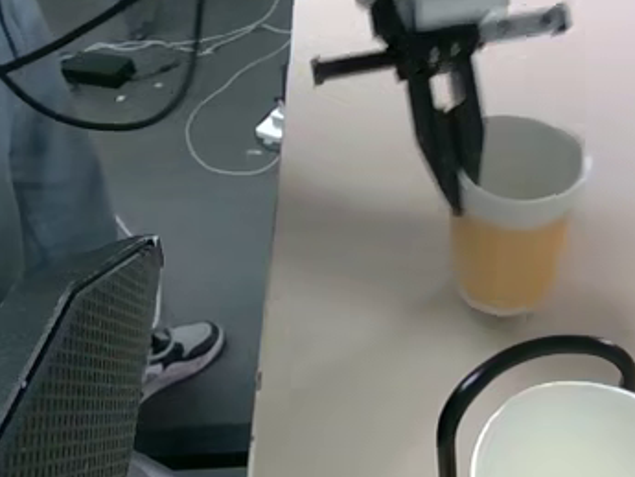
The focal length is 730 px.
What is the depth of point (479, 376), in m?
0.247
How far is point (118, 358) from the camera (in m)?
0.085
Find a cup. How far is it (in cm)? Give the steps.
Pixel: (536, 164)
Endpoints: (479, 310), (543, 122)
Apparent span = sqrt((543 - 479)^2 + (310 - 122)^2) = 199 px
True span ≈ 10.2 cm
Depth = focal length * true span / apparent span = 730 * 10.2 / 199 = 37.4 cm
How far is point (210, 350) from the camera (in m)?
1.231
